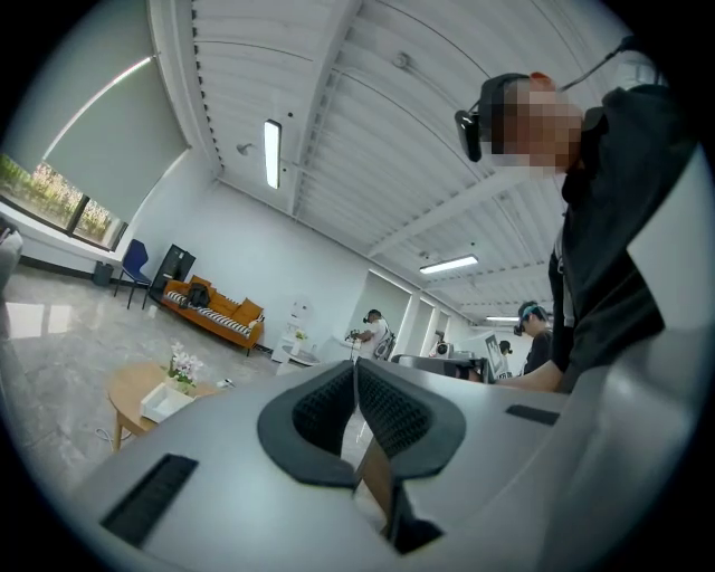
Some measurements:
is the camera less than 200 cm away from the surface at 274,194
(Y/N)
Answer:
N.
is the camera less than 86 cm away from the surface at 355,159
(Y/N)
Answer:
N.
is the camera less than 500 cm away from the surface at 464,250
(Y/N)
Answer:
Y.
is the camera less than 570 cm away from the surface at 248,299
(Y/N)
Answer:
Y.
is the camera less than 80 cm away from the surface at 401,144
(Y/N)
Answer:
N.
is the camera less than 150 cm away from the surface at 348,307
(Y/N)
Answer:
N.
